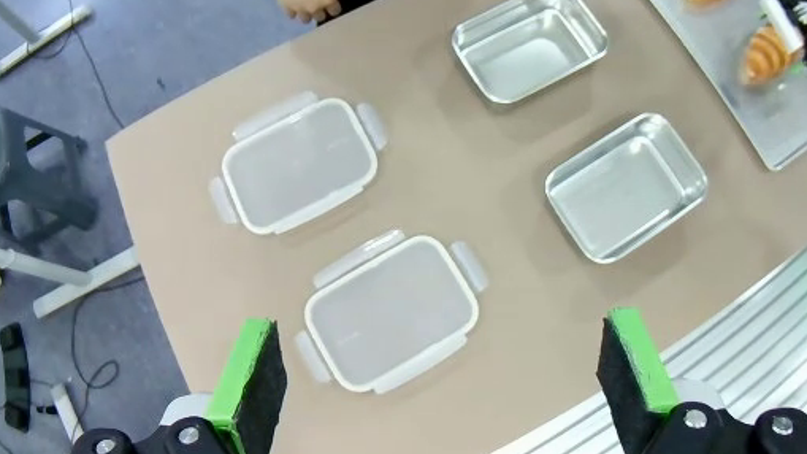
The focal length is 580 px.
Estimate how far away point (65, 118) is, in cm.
172.5
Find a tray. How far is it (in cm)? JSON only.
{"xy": [788, 113], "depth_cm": 73.7}
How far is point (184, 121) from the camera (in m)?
0.74
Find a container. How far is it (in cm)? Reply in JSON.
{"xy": [390, 310], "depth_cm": 66.3}
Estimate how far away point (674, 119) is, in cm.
73.6
